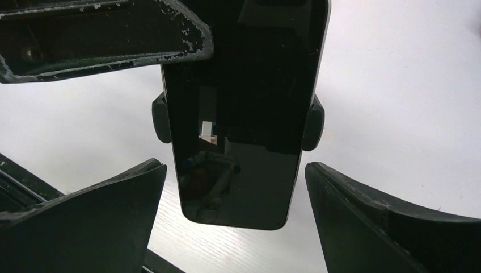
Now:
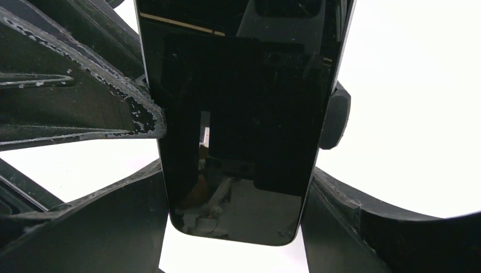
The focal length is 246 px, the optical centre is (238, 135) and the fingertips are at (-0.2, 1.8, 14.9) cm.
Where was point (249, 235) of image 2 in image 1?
[247, 222]
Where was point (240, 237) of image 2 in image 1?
[239, 224]
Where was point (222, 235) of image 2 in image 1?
[222, 224]
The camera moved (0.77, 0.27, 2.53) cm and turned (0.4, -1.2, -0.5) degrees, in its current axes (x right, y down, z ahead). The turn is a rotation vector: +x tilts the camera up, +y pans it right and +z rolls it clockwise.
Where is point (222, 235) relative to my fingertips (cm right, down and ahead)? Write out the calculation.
Match in image 1: (222, 224)
Lens distortion: small
Without the rotation = (222, 224) rotated by (-0.4, 1.2, 0.5) degrees = (226, 226)
Disparity in y = 226 − 235 = -9 px, too small to triangulate
Estimated depth ≈ 13.2 cm
Right of the camera = (x − centre x) × depth ÷ focal length = (222 − 238) × 13.2 ÷ 246 = -0.9 cm
Down from the camera = (y − centre y) × depth ÷ focal length = (235 − 135) × 13.2 ÷ 246 = 5.4 cm
Offset = (right, down, depth) − fingertips = (-0.9, 5.4, 13.2) − (-0.2, 1.8, 14.9) = (-0.7, 3.6, -1.7) cm
Is that point where the fingertips would close? maybe
